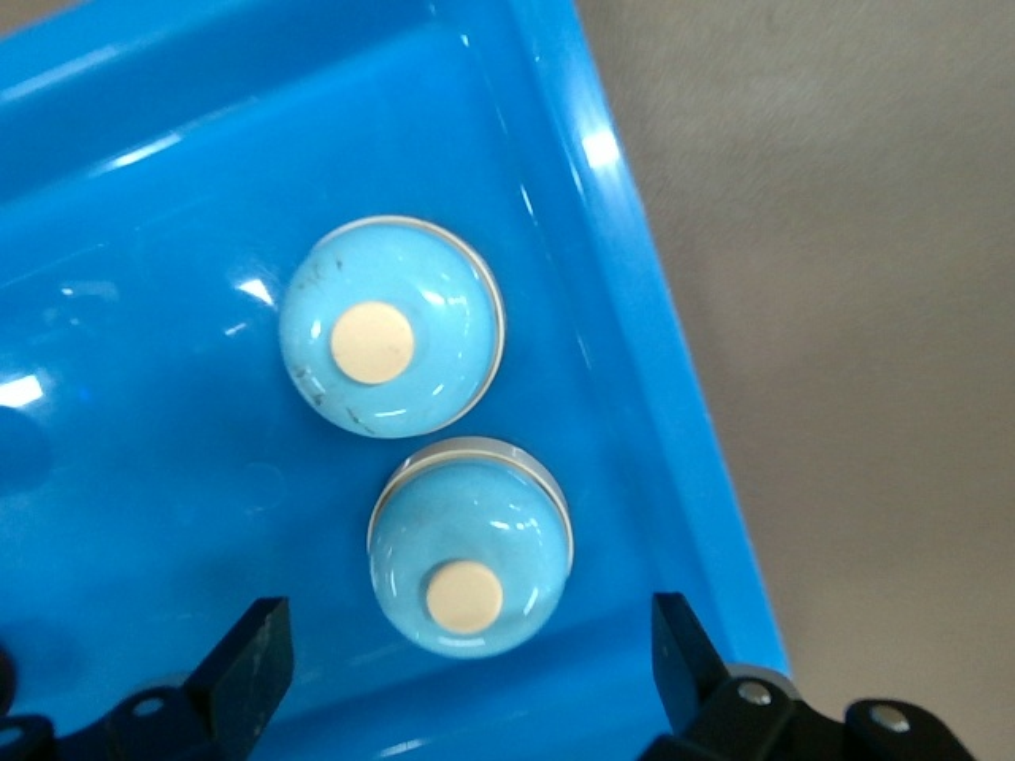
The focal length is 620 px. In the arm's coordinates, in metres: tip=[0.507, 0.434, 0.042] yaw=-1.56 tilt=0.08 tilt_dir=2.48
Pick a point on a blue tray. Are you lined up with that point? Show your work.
Blue tray: pixel (187, 141)
Going straight down, the gripper lands at: (470, 606)
Gap right in the picture ≈ -0.085 m
Gap up in the picture ≈ 0.127 m
Picture right, in the arm's axes = (cos(yaw), sin(yaw)) = (cos(-1.56), sin(-1.56)) = (0.011, -1.000)
Picture up, in the arm's axes = (-sin(yaw), cos(yaw)) = (1.000, 0.011)
Move = gap right * picture right + gap up * picture up = -0.085 * (0.011, -1.000) + 0.127 * (1.000, 0.011) = (0.126, 0.086) m
New position = tip + move = (0.507, 0.434) + (0.126, 0.086) = (0.633, 0.520) m
Distance to move = sqrt(0.126^2 + 0.086^2) = 0.153 m
Lined up (within 0.02 m)? 0.153 >= 0.02, so no
